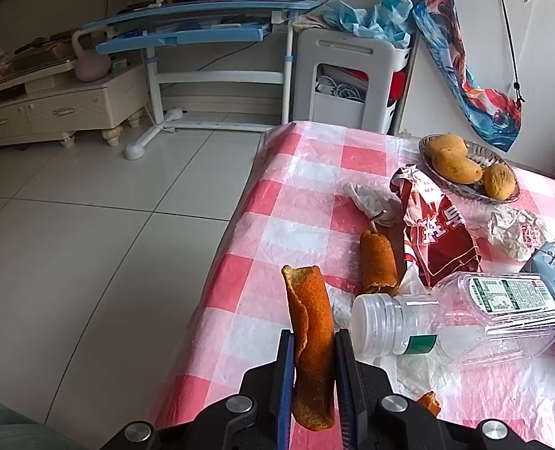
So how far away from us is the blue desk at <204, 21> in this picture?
Close to 85.9 centimeters.
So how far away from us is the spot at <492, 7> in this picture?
Close to 77.4 centimeters.
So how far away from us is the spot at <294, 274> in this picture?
Close to 13.0 centimeters.
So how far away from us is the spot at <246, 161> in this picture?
Close to 120.7 centimeters.
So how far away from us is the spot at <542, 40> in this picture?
Close to 77.8 centimeters.
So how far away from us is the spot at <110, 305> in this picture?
Close to 72.5 centimeters.
